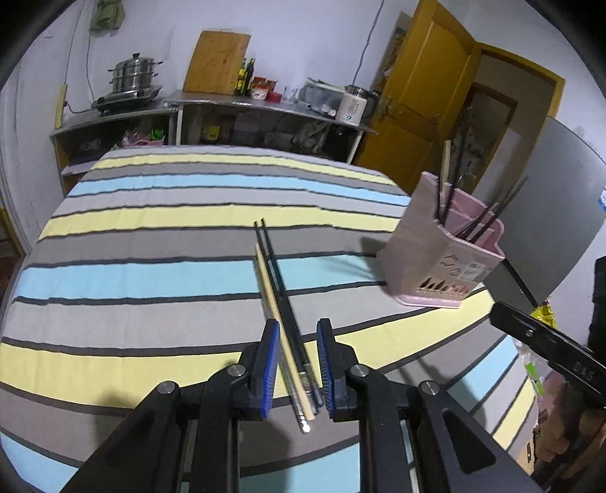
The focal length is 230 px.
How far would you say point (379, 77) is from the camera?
127.4 cm

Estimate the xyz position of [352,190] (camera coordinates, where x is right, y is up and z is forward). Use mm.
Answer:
(109, 156, 466)

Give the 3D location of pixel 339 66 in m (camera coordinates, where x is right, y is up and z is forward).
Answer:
(0.276, 1.390, 1.177)

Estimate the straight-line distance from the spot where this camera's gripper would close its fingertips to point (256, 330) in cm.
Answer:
8.2

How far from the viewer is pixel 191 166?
36.9 cm

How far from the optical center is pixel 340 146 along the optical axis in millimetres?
1461

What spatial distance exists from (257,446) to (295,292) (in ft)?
0.503

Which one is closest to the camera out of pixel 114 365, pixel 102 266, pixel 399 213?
pixel 114 365

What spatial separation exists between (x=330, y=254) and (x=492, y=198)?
2954mm

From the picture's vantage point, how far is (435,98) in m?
1.163

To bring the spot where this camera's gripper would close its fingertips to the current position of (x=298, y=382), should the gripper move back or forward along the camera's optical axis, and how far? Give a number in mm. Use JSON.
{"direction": "forward", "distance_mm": 40}

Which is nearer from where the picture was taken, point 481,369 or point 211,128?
point 481,369

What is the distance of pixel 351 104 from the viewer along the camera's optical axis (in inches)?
41.07

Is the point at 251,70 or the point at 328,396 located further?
the point at 251,70

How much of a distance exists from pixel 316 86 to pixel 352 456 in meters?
1.562

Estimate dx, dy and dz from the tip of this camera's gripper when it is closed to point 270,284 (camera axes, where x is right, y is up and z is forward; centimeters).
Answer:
(-3.0, 1.5, 10.6)

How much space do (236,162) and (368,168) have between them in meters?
1.357

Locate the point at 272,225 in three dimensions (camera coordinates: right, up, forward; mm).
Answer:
(-36, 52, 305)

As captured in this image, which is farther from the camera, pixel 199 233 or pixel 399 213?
pixel 399 213

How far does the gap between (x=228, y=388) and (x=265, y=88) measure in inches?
61.22

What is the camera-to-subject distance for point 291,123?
4.477 ft

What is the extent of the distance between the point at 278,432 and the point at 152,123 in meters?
1.264

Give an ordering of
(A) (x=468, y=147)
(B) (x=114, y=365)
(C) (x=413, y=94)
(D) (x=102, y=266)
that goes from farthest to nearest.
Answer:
1. (A) (x=468, y=147)
2. (C) (x=413, y=94)
3. (D) (x=102, y=266)
4. (B) (x=114, y=365)

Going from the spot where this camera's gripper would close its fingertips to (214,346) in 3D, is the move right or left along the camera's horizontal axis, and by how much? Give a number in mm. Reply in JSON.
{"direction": "left", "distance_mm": 71}

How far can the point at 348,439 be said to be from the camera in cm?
14.7

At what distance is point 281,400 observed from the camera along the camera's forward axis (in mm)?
161

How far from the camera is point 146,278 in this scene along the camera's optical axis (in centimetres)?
19.7
